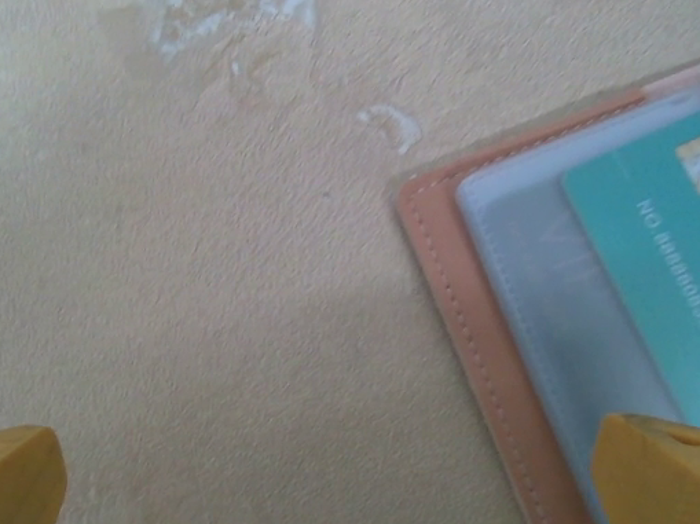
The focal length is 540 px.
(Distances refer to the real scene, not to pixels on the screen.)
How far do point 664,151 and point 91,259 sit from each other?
0.420 ft

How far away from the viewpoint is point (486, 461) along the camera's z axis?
4.59 inches

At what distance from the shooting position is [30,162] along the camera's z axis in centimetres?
12.6

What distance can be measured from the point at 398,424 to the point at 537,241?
0.049 m

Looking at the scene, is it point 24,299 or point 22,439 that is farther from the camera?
point 24,299

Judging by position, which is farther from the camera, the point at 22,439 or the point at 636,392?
the point at 636,392

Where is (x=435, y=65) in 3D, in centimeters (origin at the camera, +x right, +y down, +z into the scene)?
(2.0, -4.6, 12.6)

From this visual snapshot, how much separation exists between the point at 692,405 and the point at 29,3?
0.178m

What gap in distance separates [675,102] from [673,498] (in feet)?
0.277

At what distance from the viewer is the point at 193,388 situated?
0.120m

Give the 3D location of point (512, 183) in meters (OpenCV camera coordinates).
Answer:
(0.034, -0.016, 0.114)

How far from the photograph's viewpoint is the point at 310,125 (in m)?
0.125

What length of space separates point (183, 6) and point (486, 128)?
80mm

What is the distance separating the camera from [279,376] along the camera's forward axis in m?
0.120

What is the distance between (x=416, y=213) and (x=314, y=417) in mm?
51

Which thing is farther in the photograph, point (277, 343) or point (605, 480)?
point (277, 343)

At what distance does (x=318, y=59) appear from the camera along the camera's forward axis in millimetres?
126

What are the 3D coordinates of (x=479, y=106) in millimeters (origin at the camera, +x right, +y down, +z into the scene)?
(30, -36, 124)

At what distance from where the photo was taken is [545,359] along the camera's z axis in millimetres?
110

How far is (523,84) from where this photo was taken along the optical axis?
125 mm

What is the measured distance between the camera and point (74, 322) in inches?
4.80
